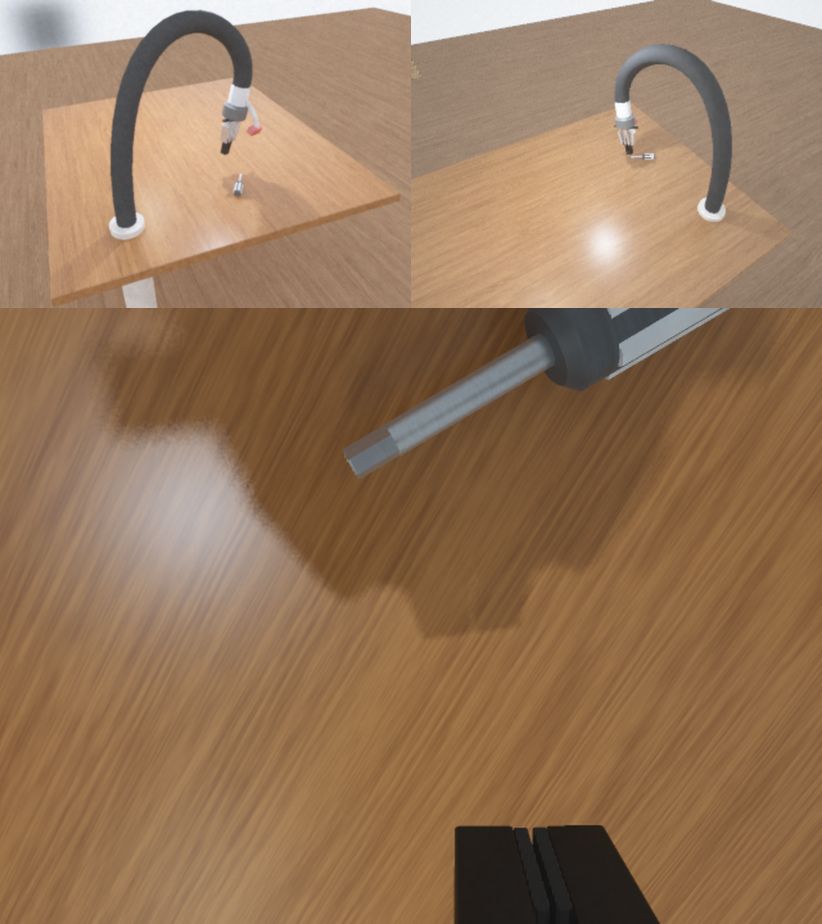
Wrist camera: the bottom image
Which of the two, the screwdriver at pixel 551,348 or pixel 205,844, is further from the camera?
pixel 205,844
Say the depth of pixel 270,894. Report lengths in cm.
19.4 cm
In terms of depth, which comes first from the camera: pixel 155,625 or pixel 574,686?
pixel 155,625
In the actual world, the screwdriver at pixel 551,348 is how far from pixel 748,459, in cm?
6.9 cm
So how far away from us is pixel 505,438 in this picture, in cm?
16.0 cm
